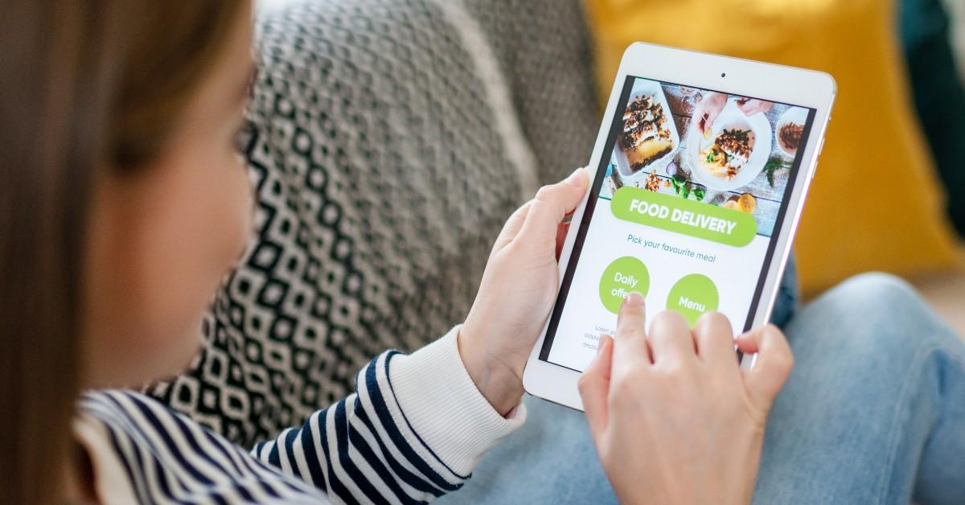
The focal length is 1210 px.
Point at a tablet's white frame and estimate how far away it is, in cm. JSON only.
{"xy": [711, 80], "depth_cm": 61.5}
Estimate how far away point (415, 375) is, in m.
0.581
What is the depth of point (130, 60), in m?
0.413
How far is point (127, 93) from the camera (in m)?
0.416
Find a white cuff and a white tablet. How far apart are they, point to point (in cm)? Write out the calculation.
White cuff: at (449, 404), depth ≈ 57.7 cm
White tablet: at (685, 200), depth ≈ 60.3 cm
Offset in the image plane ≈ 15.3 cm
Depth offset = 60.3 - 57.7 = 2.6 cm
Distance = sqrt(offset in the image plane^2 + depth offset^2) = sqrt(15.3^2 + 2.6^2) = 15.5 cm
